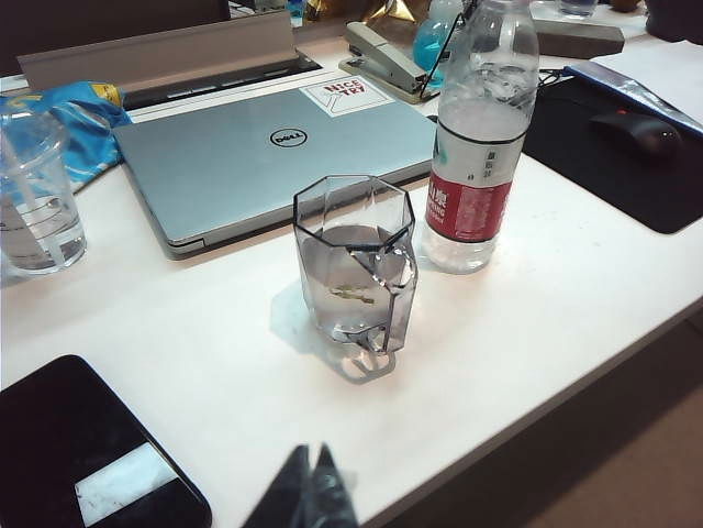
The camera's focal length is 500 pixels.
Could you estimate how far the mug is from the camera, in inches? -> Depth: 11.7 inches.
Quick one: the closed silver laptop or the grey stapler, which is farther out from the camera? -> The grey stapler lies farther out.
Please estimate the real-world length of the mug, taking its longest visible dimension. (in inches) -> Estimated 4.7 inches.
